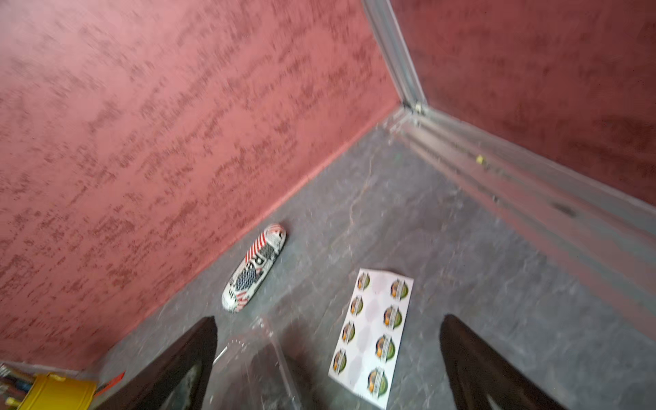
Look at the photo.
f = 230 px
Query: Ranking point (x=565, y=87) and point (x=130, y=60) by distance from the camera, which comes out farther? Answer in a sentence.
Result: In terms of distance to the camera, between point (x=565, y=87) and point (x=130, y=60) the larger belongs to point (x=130, y=60).
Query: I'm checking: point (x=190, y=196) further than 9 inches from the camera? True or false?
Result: True.
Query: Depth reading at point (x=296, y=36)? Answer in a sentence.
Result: In this image, the depth of point (x=296, y=36) is roughly 16 inches.
